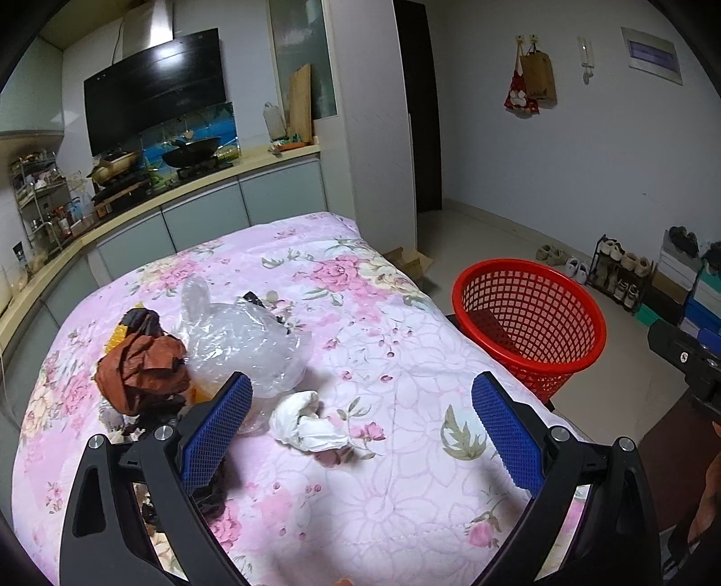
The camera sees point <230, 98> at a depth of 1171mm.
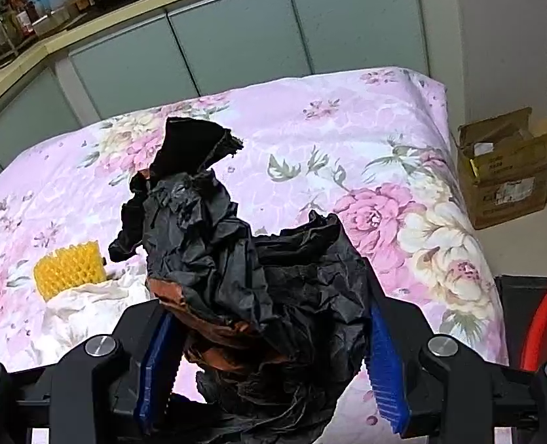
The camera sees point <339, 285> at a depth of 105mm.
